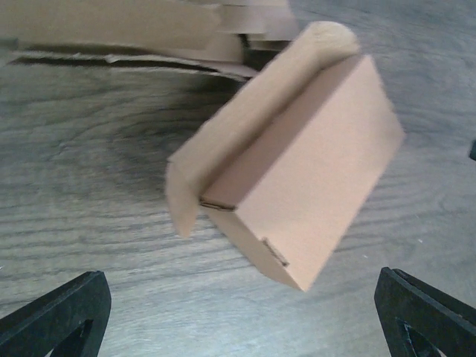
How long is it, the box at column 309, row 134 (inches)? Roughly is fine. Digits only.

8

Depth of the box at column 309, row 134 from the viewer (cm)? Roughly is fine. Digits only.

21

